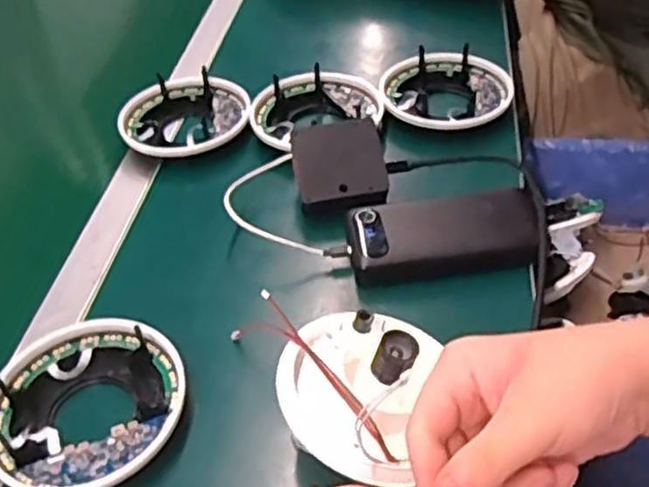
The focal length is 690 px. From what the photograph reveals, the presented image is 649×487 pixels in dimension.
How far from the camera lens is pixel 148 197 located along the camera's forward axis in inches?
25.76

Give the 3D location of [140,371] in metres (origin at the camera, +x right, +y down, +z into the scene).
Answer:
(-0.130, 0.091, 0.491)

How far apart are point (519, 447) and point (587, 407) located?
39mm

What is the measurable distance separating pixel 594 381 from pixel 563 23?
0.827 m

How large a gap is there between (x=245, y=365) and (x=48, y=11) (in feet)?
3.703

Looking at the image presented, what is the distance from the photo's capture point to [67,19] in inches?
55.45

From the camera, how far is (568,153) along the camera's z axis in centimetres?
90.5

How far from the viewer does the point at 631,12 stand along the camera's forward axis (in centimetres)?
93.1

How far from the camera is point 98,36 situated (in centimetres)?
149.7

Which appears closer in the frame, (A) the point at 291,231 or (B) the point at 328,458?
(B) the point at 328,458

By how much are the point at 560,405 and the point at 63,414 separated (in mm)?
319

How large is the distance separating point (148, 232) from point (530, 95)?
0.608 m

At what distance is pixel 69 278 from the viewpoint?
583 mm

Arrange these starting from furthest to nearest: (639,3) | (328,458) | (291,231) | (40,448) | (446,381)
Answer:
(639,3)
(291,231)
(40,448)
(328,458)
(446,381)

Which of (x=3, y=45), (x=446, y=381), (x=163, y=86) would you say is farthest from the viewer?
(x=3, y=45)

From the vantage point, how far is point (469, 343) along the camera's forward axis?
14.01 inches

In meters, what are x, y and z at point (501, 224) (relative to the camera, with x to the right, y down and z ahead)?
(0.142, -0.015, 0.555)

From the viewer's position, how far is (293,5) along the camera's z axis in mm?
996

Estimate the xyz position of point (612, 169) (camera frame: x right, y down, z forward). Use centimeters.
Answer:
(37.5, -9.6, 90.3)

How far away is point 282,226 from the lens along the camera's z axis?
0.640m

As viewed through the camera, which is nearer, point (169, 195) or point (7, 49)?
point (169, 195)

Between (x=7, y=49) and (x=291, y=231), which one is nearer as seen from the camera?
(x=291, y=231)

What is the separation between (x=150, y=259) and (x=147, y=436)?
0.184 metres
